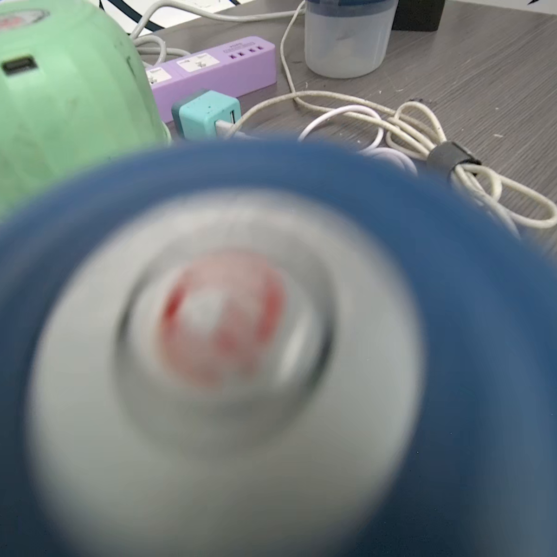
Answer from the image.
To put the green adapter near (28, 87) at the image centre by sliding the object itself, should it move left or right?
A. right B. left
A. right
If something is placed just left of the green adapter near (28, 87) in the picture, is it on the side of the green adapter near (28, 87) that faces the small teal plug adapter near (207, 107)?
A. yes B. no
B. no
